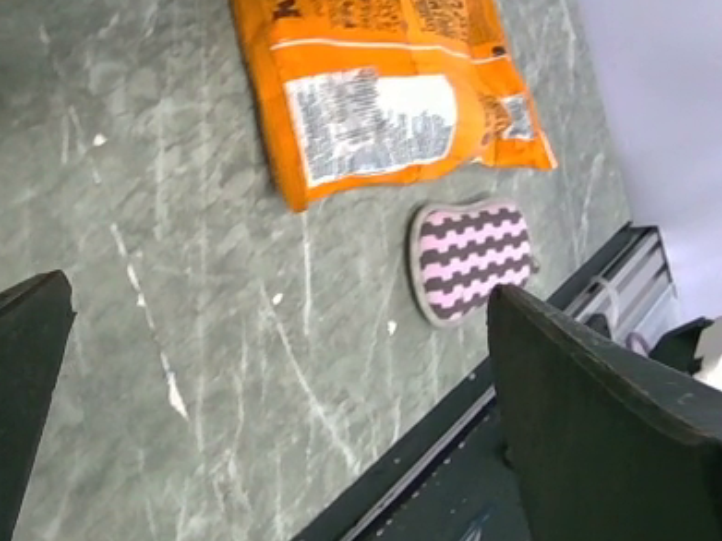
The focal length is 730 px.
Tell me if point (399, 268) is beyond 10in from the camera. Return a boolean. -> True
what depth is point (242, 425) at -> 16.3in.
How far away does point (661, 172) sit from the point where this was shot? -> 32.9in.
